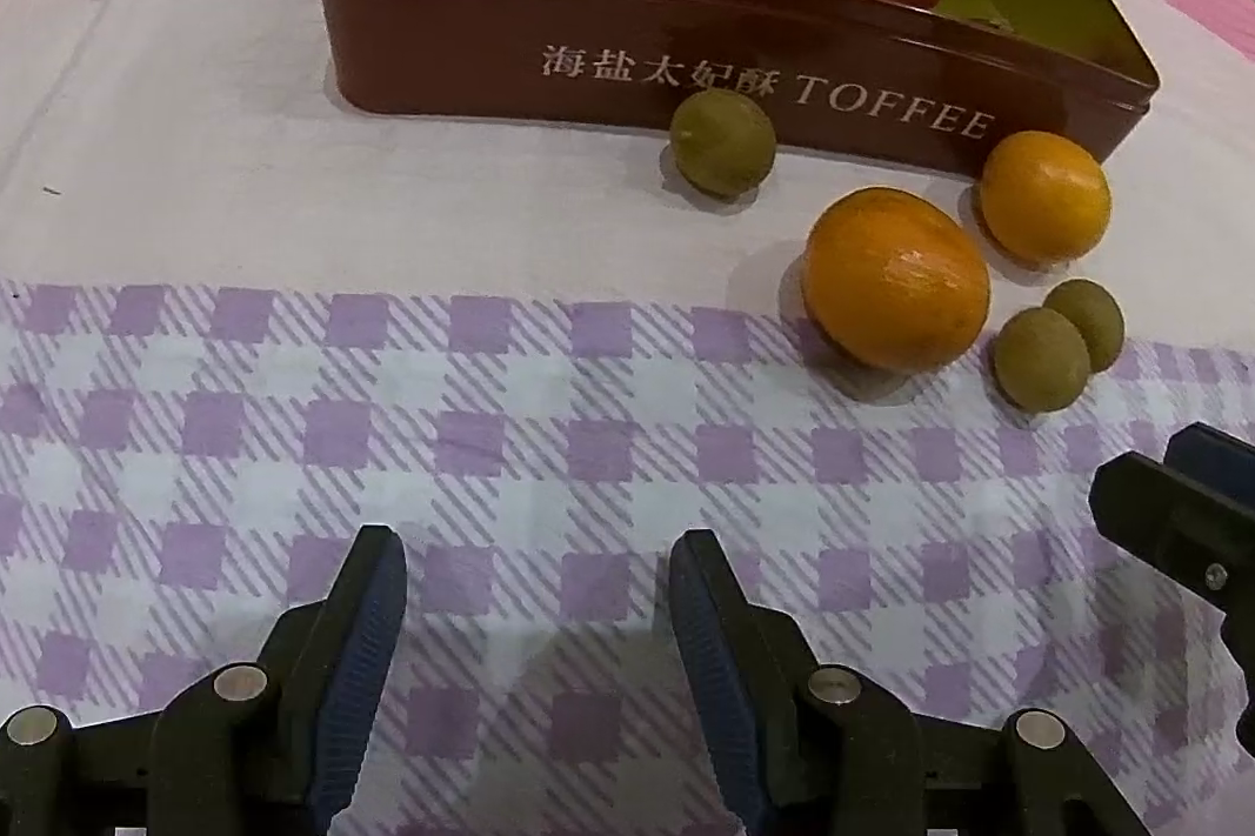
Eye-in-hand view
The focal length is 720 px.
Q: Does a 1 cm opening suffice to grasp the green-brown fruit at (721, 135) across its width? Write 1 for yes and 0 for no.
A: 0
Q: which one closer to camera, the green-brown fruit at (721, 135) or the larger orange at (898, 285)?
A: the larger orange
